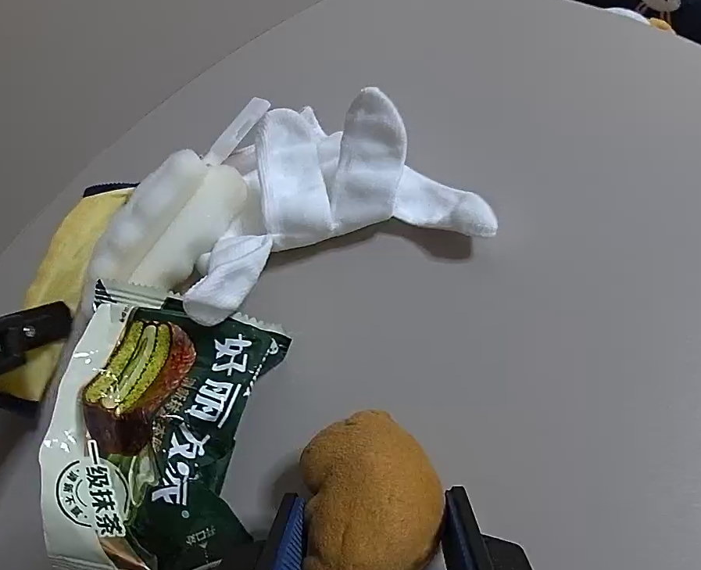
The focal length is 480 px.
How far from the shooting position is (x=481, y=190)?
0.620 ft

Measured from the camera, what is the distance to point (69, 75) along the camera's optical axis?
0.294m

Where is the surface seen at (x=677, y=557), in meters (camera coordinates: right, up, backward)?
(0.090, -0.069, -0.092)

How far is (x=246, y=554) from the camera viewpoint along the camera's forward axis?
8.5 centimetres

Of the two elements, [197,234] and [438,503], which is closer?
[438,503]

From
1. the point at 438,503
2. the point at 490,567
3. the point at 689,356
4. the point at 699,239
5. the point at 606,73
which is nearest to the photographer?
the point at 490,567

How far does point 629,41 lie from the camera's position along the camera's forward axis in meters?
0.238

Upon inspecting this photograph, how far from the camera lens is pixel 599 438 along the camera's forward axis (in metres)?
0.120

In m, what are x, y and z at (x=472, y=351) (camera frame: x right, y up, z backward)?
(0.039, -0.021, -0.148)

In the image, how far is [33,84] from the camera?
0.277m

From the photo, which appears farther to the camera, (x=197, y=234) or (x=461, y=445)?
(x=197, y=234)

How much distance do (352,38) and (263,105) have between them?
0.519ft

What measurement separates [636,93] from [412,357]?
0.189 metres

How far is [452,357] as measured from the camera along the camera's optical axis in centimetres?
14.9

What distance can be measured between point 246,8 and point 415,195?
0.961ft

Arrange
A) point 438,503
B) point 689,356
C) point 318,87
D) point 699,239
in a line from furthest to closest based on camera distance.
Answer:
point 318,87, point 699,239, point 689,356, point 438,503

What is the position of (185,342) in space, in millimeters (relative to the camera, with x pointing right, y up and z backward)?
(-55, -17, -153)

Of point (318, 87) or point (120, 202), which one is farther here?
point (318, 87)

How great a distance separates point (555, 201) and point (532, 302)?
0.050 m

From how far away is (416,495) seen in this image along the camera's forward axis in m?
0.100

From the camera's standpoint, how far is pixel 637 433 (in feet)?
0.383

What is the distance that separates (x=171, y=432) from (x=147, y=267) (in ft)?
0.238

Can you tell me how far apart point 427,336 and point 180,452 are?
0.086 metres
